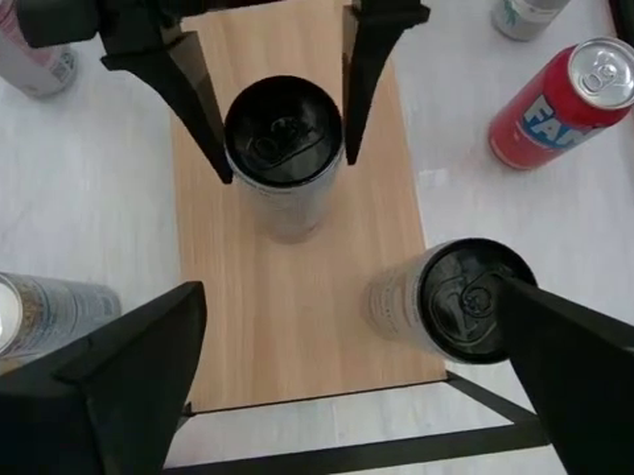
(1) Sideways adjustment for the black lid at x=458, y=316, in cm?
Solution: 5.2cm right.
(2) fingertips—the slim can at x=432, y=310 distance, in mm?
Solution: About 88mm.
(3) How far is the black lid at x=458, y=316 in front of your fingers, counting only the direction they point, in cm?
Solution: About 6.7cm.
